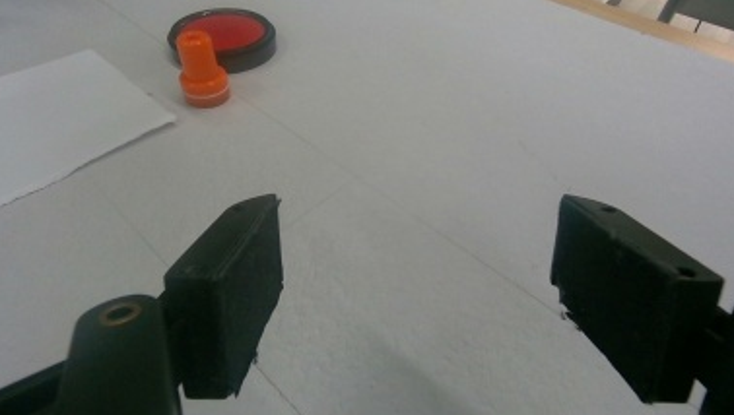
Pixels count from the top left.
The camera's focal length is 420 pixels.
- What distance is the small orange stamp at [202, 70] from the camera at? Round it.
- Roughly 9 in.
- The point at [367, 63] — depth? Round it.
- Close to 11 in.
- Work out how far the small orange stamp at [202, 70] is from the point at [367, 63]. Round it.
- Estimated: 4 in.
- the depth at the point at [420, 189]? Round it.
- About 8 in from the camera.
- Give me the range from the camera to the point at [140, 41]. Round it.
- Its depth is about 12 in.
